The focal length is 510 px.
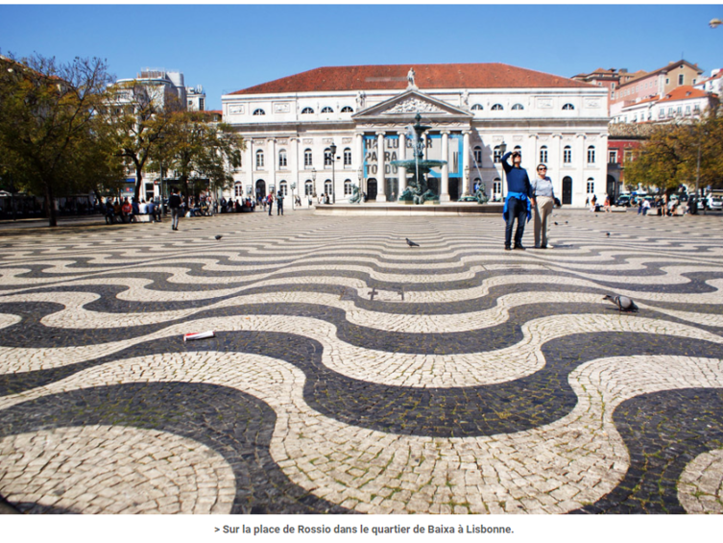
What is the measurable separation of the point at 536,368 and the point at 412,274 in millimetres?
3960

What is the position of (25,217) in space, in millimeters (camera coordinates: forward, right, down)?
(36990, -24380, -3902)

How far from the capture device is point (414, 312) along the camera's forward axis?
16.0 feet

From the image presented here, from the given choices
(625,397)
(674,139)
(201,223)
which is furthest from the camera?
(674,139)

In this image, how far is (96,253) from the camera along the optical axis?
11.4 metres

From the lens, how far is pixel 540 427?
96.6 inches

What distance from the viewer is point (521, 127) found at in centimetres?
6696

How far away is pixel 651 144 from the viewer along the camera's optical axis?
34781 millimetres

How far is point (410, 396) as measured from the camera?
112 inches

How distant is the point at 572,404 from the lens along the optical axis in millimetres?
2723

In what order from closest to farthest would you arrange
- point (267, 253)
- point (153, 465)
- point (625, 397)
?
point (153, 465) → point (625, 397) → point (267, 253)

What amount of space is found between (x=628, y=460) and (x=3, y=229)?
1122 inches

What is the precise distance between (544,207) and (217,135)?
118 ft

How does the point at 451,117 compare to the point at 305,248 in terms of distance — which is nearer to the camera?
the point at 305,248

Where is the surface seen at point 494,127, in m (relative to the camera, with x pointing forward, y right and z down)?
(66.92, 17.59, -18.99)

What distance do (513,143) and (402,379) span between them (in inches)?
2762

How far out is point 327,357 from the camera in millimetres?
3564

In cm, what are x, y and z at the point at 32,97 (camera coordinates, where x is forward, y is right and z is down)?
(2039, -1317, -695)

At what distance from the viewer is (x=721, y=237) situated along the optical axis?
14327 millimetres

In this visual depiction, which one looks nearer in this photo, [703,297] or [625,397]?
[625,397]

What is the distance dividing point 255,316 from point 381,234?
10.00m

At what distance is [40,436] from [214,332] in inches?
75.0

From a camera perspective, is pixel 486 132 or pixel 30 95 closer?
pixel 30 95
